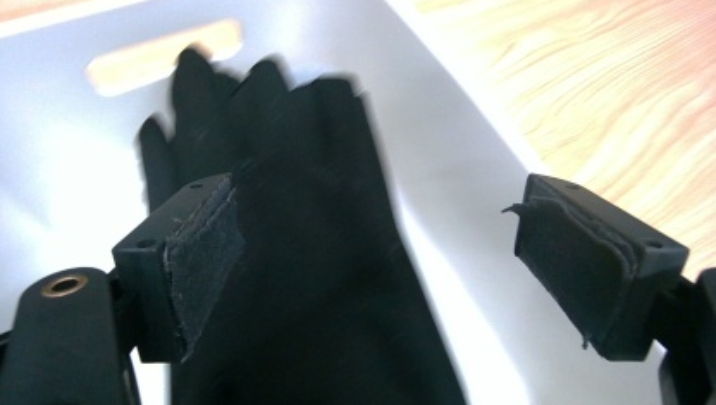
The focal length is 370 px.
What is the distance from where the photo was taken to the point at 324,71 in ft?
0.748

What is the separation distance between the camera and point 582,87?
308mm

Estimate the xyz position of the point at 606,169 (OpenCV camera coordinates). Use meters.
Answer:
(0.186, -0.024, 0.279)

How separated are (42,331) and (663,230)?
339mm

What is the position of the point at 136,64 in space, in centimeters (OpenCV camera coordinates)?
(-14.3, -8.9, 23.8)

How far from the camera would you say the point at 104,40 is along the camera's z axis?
0.500 ft

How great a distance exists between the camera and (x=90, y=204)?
201mm

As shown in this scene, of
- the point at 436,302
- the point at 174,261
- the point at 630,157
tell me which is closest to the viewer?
the point at 174,261

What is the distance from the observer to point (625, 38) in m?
0.342

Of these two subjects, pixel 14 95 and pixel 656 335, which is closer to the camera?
pixel 656 335

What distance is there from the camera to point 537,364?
0.206 metres

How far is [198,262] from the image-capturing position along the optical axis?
8.0 centimetres

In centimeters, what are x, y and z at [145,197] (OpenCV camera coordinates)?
(-11.9, -0.3, 20.6)

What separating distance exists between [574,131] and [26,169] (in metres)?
0.350

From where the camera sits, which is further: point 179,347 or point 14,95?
point 14,95

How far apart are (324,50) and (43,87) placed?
0.442ft

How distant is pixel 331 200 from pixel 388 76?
2.97 inches

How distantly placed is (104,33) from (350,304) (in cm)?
16.2

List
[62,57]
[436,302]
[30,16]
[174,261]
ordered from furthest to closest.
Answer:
[30,16] > [436,302] > [62,57] > [174,261]

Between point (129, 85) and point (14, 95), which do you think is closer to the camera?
point (14, 95)

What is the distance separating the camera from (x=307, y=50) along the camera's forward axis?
8.58 inches

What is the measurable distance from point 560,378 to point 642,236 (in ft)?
0.538

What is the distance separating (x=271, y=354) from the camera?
178 mm
